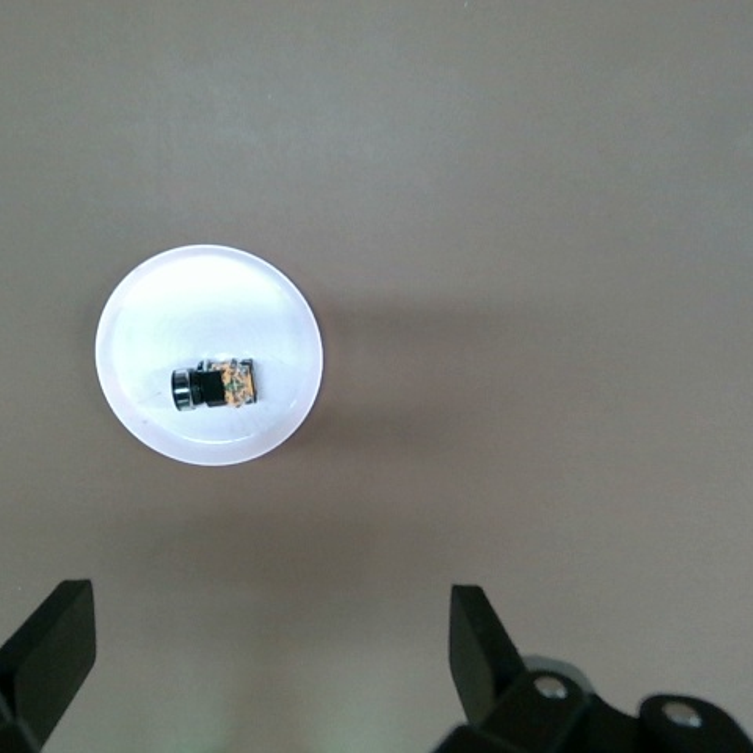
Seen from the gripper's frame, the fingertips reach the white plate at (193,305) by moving 0.088 m left, 0.081 m up and 0.350 m forward.
